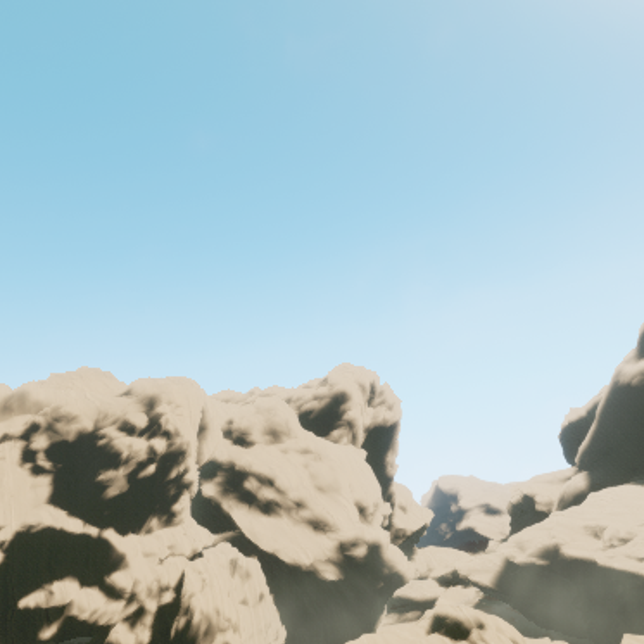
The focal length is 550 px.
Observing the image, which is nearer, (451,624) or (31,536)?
(451,624)

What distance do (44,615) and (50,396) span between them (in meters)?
26.7

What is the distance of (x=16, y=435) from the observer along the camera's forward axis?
64.0 metres

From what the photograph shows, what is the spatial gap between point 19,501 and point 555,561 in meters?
60.9

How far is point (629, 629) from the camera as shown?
60.8 m

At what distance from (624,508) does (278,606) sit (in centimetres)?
4489

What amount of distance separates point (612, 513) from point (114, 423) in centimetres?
6245

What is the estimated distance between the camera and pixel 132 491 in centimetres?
6159

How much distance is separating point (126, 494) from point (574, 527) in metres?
53.9

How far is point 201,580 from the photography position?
57.8 meters

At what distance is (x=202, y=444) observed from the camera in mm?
73770

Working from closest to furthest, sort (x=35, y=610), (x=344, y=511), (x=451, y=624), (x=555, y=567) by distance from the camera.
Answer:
(x=451, y=624) < (x=35, y=610) < (x=555, y=567) < (x=344, y=511)

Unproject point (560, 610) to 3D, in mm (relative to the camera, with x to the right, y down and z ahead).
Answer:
(27516, 33379, 71430)

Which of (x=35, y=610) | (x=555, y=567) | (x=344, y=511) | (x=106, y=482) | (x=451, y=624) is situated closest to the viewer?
(x=451, y=624)

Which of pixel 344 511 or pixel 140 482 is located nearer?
pixel 140 482

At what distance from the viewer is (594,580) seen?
66519 millimetres

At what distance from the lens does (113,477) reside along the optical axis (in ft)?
200

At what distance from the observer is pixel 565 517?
7639cm

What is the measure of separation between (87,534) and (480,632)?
38489 mm

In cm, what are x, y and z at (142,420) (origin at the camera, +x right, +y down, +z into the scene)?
(-2183, 1138, 6615)

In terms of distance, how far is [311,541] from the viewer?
7675 cm

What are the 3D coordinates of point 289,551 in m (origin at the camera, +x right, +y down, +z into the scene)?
(-4.76, 28.83, 74.13)

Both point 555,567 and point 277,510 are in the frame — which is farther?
point 277,510
